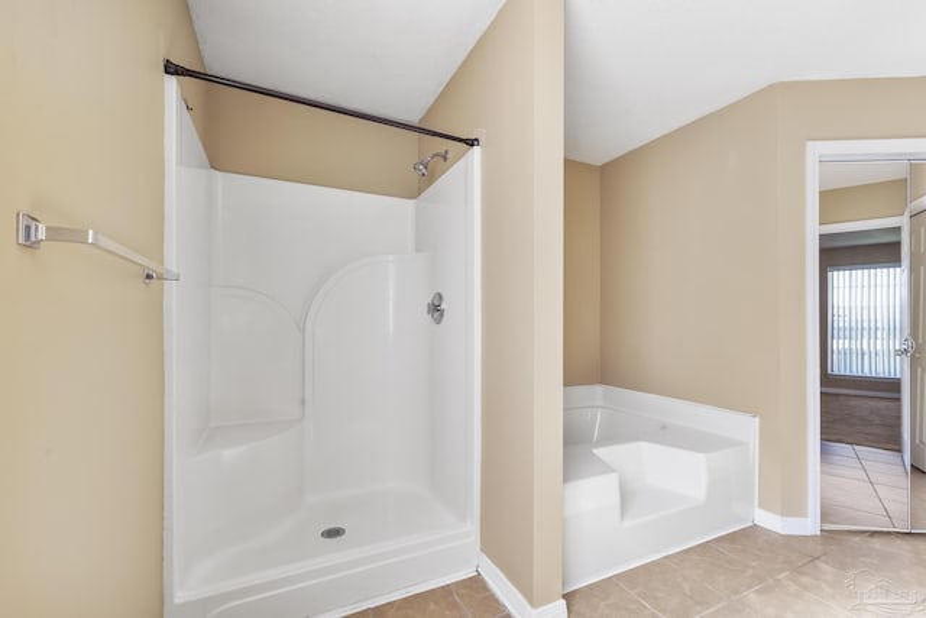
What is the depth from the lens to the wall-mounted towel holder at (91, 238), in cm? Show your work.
Edge pixels: (16, 227), (177, 273)
True size across the view ≈ 24.9 cm
Size in pixels = √((177 - 16)² + (273 - 227)²) = 167 px
Focal length ≈ 410 px
Depth = focal length · true size / size in pixels = 410 · 24.9 / 167 = 61.1 cm
